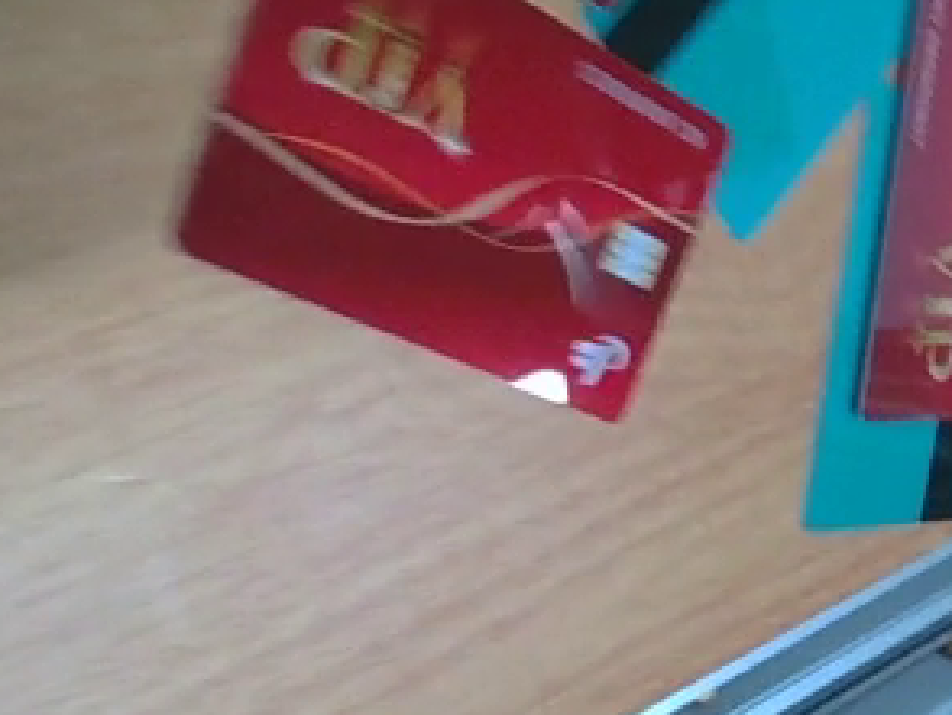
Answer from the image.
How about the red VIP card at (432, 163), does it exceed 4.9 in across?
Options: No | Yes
No

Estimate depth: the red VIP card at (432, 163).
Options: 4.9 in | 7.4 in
7.4 in

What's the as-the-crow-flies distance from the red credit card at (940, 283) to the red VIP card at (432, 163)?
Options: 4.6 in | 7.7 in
4.6 in

